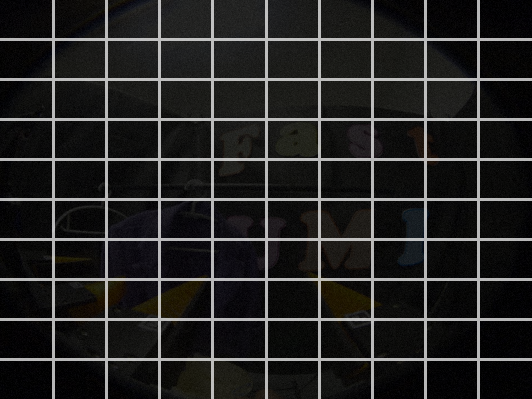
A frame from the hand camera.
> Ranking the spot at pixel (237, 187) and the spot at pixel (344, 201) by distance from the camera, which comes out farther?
spot at pixel (344, 201)
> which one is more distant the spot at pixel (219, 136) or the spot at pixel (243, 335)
spot at pixel (219, 136)
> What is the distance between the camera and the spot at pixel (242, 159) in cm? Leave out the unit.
95.3
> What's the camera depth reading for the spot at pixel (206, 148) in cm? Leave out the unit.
107.5
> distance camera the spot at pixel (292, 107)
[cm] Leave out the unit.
95.1
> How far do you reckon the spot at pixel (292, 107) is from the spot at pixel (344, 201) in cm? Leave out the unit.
71.7
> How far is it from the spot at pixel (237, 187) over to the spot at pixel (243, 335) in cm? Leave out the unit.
50.4
